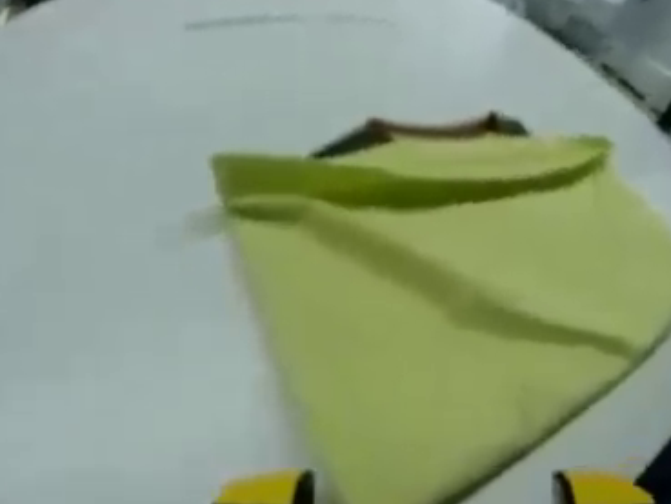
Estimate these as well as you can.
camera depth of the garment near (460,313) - 0.178 m.
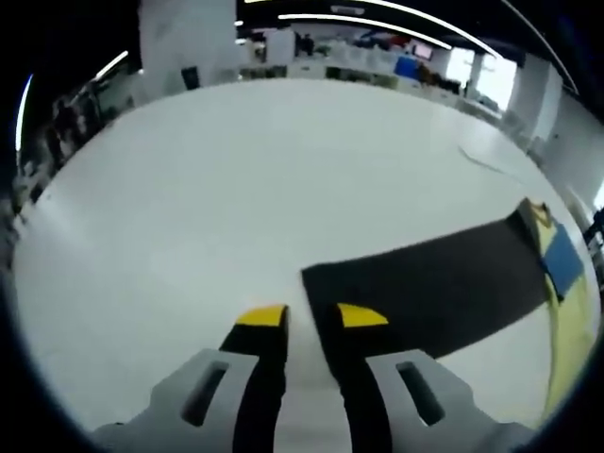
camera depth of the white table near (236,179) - 0.208 m.
